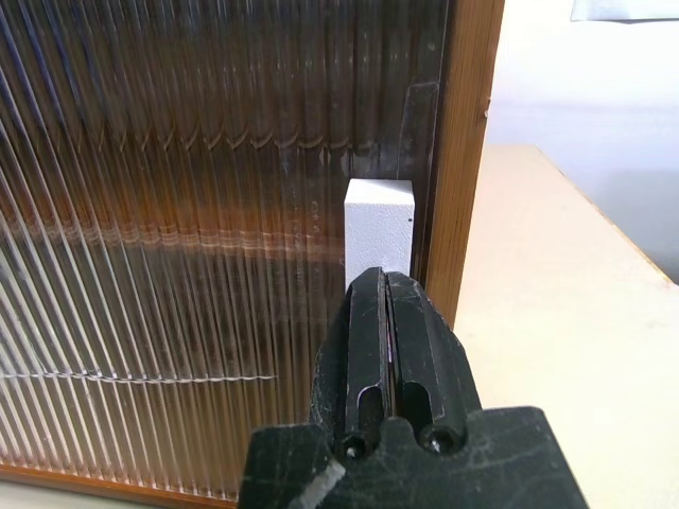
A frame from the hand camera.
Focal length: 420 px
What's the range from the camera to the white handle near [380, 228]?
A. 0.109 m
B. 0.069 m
A
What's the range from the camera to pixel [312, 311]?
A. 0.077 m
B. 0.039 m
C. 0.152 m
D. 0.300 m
C
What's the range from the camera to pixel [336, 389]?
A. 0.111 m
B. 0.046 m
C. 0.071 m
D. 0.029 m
C
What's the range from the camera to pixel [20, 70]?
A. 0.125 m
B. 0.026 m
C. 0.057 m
A
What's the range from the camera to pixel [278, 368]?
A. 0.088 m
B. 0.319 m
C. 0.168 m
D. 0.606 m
C
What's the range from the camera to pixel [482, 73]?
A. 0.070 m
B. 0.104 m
B
